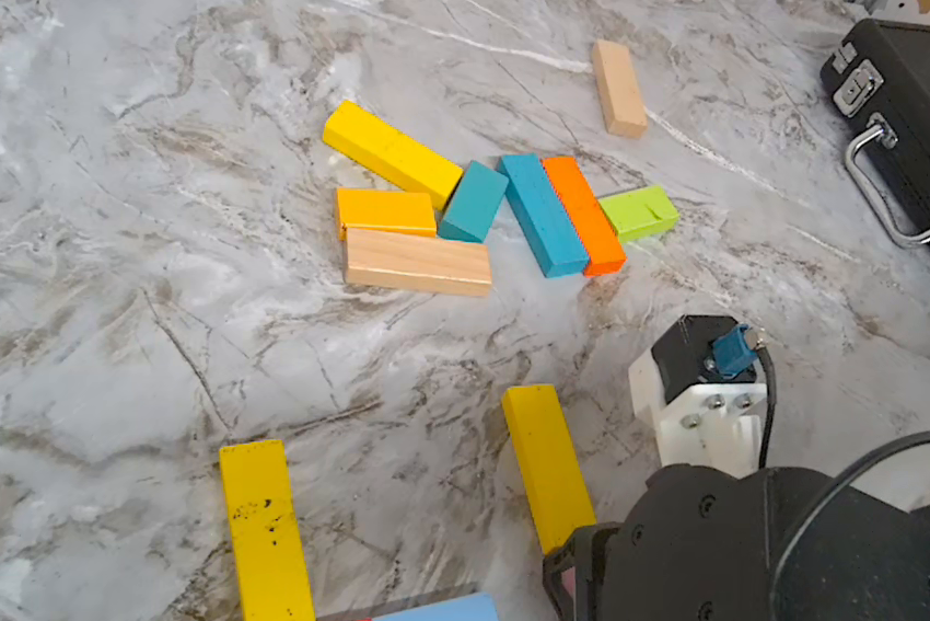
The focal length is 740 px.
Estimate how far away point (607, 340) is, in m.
0.477
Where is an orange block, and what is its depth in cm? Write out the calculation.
Position in the image: (593, 227)
Edges: (563, 157), (608, 272)
Apparent size = √((608 − 563)² + (272 − 157)²) = 123 px
Physical size ≈ 9.0 cm
Depth = focal length × physical size / apparent size = 740 × 9.0 / 123 = 54.1 cm
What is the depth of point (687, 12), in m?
0.703
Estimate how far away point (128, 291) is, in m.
0.391
